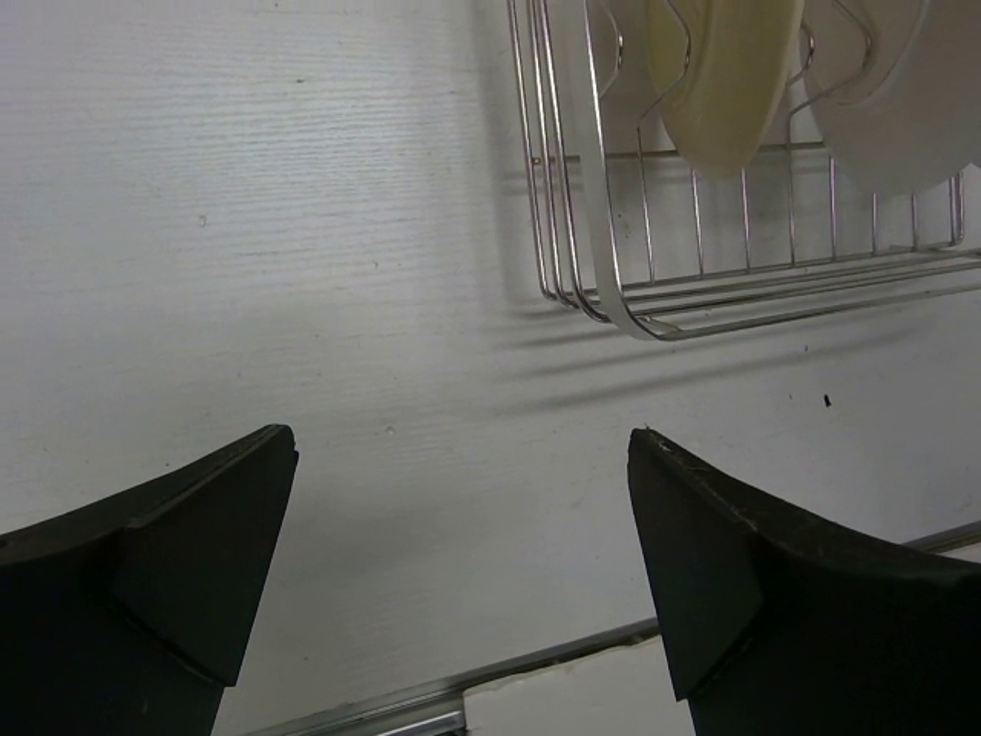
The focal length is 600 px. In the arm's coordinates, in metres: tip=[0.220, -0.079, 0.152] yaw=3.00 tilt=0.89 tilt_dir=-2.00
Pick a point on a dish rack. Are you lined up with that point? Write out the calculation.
Dish rack: at (666, 253)
Spot straight below the gripper: (368, 396)
Gap right in the image: about 0.160 m
Gap up in the image: about 0.074 m
Image right, in the arm's axes = (cos(yaw), sin(yaw)) = (cos(3.00), sin(3.00)) = (-0.990, 0.141)
Image up, in the arm's axes = (-sin(yaw), cos(yaw)) = (-0.141, -0.990)
Move = gap right * image right + gap up * image up = 0.160 * (-0.990, 0.141) + 0.074 * (-0.141, -0.990) = (-0.169, -0.051) m
Target = tip + move = (0.220, -0.079) + (-0.169, -0.051) = (0.051, -0.130) m
Distance to move = sqrt((-0.169)^2 + (-0.051)^2) = 0.177 m
Lined up (within 0.02 m)? 0.177 >= 0.02, so no
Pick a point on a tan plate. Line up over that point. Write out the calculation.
Tan plate: at (716, 114)
Spot straight below the gripper: (368, 396)
Gap right in the image: about 0.126 m
Gap up in the image: about 0.117 m
Image right, in the arm's axes = (cos(yaw), sin(yaw)) = (cos(3.00), sin(3.00)) = (-0.990, 0.141)
Image up, in the arm's axes = (-sin(yaw), cos(yaw)) = (-0.141, -0.990)
Move = gap right * image right + gap up * image up = 0.126 * (-0.990, 0.141) + 0.117 * (-0.141, -0.990) = (-0.141, -0.098) m
Target = tip + move = (0.220, -0.079) + (-0.141, -0.098) = (0.079, -0.177) m
Distance to move = sqrt((-0.141)^2 + (-0.098)^2) = 0.172 m
Lined up to begin with (within 0.02 m)? 0.172 >= 0.02, so no
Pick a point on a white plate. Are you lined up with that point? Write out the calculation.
White plate: at (900, 129)
Spot straight below the gripper: (368, 396)
Gap right in the image: about 0.219 m
Gap up in the image: about 0.120 m
Image right, in the arm's axes = (cos(yaw), sin(yaw)) = (cos(3.00), sin(3.00)) = (-0.990, 0.141)
Image up, in the arm's axes = (-sin(yaw), cos(yaw)) = (-0.141, -0.990)
Move = gap right * image right + gap up * image up = 0.219 * (-0.990, 0.141) + 0.120 * (-0.141, -0.990) = (-0.234, -0.088) m
Target = tip + move = (0.220, -0.079) + (-0.234, -0.088) = (-0.014, -0.167) m
Distance to move = sqrt((-0.234)^2 + (-0.088)^2) = 0.250 m
Lined up (within 0.02 m)? 0.250 >= 0.02, so no
